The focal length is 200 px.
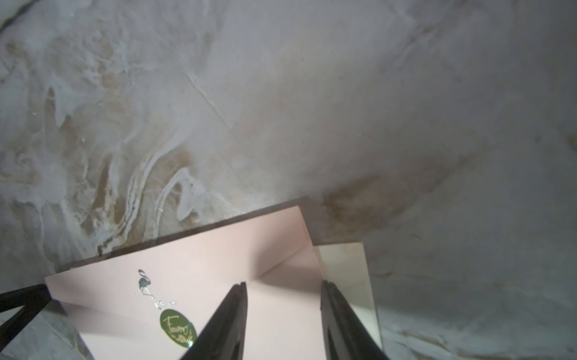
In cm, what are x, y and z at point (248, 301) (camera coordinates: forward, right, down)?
(11.4, -2.0, 6.5)

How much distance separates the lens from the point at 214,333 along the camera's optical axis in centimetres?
6.5

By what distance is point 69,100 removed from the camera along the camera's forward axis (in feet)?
0.379

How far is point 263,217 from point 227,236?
2.5 centimetres

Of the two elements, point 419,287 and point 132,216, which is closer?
point 419,287

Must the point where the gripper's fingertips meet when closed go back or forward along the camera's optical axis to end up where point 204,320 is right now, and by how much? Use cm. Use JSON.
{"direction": "forward", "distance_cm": 3.4}

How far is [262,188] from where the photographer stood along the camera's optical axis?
0.314 feet

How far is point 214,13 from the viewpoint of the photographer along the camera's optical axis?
0.082 m

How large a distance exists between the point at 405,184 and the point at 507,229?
38 millimetres

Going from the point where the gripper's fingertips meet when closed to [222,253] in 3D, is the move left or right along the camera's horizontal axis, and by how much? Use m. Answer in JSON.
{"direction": "left", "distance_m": 0.034}

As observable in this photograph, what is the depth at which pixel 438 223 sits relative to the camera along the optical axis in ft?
0.259

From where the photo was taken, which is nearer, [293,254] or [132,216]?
[293,254]

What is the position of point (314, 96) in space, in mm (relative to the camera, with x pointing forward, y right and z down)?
(80, 12, -30)

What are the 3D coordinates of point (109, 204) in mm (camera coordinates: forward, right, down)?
(128, -110, 16)

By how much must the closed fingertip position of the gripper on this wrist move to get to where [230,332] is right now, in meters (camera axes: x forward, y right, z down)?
(-0.024, -0.019, 0.000)

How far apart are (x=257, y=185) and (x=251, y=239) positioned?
0.090ft

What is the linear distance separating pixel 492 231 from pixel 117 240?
198 millimetres

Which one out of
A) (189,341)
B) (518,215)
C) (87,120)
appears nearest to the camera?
(518,215)

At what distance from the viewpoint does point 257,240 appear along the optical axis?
0.103 metres

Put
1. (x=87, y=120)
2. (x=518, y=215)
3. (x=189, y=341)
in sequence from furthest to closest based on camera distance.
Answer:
1. (x=189, y=341)
2. (x=87, y=120)
3. (x=518, y=215)

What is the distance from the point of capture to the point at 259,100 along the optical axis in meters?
0.086

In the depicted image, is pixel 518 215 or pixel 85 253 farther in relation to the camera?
pixel 85 253

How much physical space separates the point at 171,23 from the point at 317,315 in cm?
14.5

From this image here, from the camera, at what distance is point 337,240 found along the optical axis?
9.2 cm

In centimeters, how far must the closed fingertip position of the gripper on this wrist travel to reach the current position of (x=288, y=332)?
3.3

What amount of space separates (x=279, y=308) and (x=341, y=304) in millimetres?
45

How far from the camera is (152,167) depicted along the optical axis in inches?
4.37
